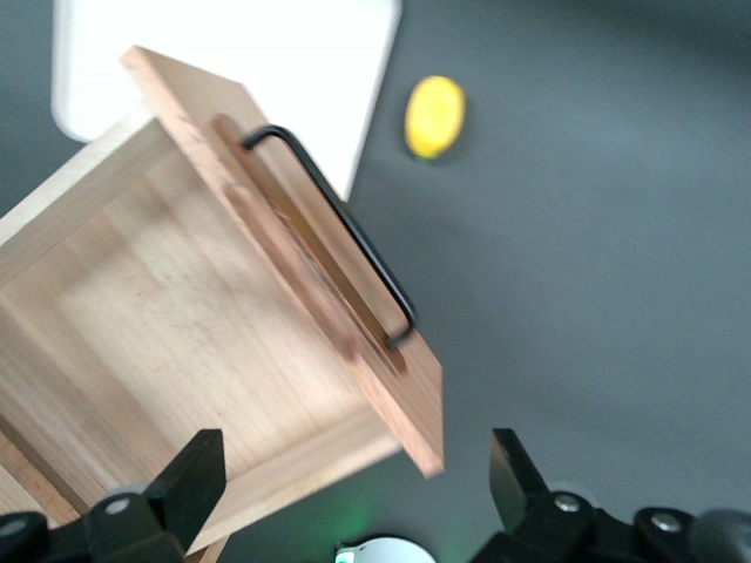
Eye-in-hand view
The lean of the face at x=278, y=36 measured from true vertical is 89 deg.
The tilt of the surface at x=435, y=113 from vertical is 86 deg.
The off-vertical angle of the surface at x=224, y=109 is 3 deg.
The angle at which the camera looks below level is 70 deg.
